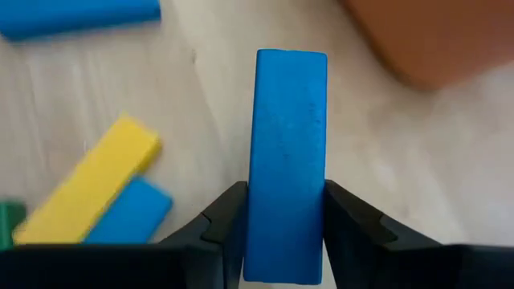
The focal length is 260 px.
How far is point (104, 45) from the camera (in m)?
0.164
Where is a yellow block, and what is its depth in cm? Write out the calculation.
Pixel: (61, 221)
Opposite edges: (70, 174), (107, 208)
Apparent span = sqrt((107 - 70)**2 + (208 - 174)**2) = 50 px
Real span ~ 2.5 cm
Depth = focal length * real span / apparent span = 260 * 2.5 / 50 = 13.0 cm
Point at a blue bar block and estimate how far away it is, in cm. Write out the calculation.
Pixel: (284, 243)
Opposite edges: (249, 165), (324, 168)
Apparent span = sqrt((324 - 249)**2 + (168 - 165)**2) = 75 px
Real span ~ 2.8 cm
Depth = focal length * real span / apparent span = 260 * 2.8 / 75 = 9.7 cm
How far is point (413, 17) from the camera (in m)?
0.164
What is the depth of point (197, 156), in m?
0.157
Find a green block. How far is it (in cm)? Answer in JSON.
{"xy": [13, 211], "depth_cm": 12.1}
